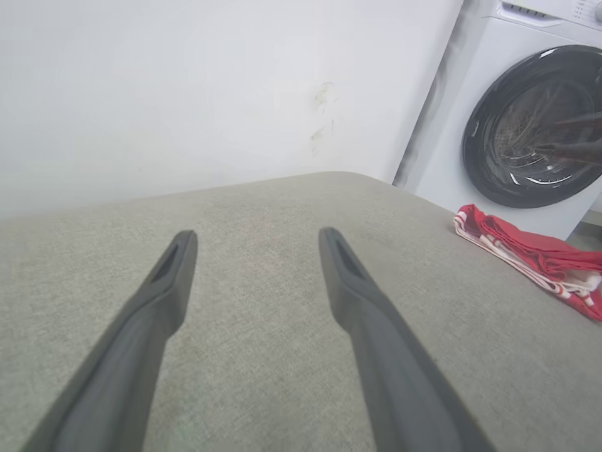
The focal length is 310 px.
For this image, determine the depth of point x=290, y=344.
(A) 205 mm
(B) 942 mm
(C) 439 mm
A
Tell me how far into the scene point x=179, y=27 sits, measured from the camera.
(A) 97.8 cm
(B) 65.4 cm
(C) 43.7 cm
C
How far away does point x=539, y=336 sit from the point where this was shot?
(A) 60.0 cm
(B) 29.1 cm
B
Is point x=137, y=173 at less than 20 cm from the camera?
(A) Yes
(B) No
B
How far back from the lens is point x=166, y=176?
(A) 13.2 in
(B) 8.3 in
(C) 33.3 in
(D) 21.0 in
D
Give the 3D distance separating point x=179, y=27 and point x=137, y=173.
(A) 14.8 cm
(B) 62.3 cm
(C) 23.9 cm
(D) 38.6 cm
C
